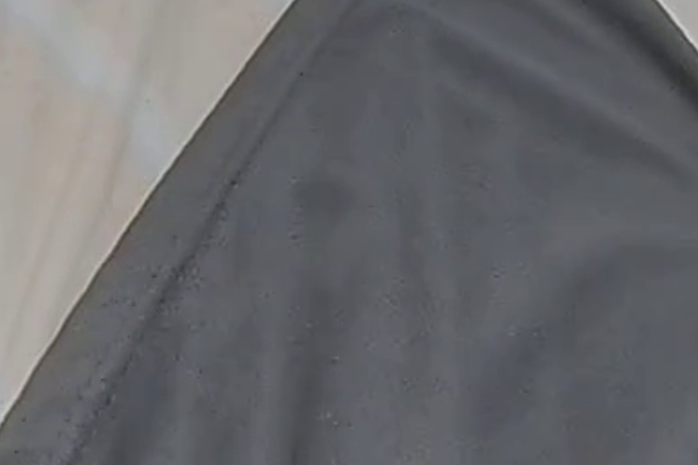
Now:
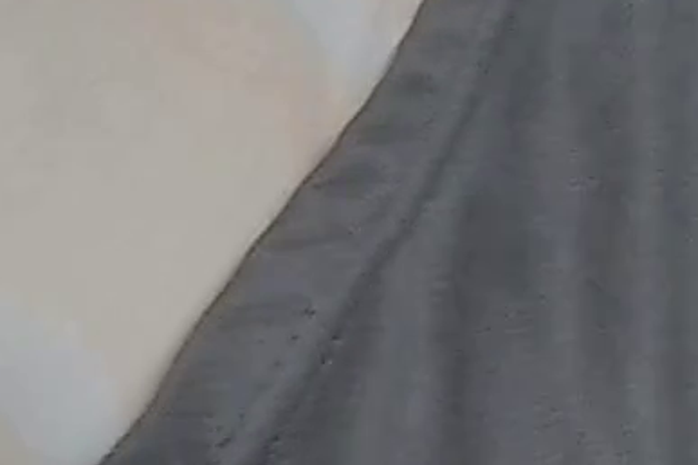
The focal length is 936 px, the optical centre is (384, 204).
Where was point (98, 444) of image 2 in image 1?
out of view
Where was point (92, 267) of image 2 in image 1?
out of view
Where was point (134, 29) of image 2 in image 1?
out of view
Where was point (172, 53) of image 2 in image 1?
out of view
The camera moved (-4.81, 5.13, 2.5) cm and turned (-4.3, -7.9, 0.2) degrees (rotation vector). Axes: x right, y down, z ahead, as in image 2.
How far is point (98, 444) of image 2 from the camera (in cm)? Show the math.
Same point in image 1: out of view, so can't triangulate
Estimated depth ~ 11.5 cm
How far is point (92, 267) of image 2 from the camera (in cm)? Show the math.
Same point in image 1: out of view, so can't triangulate
Estimated depth ~ 11.8 cm
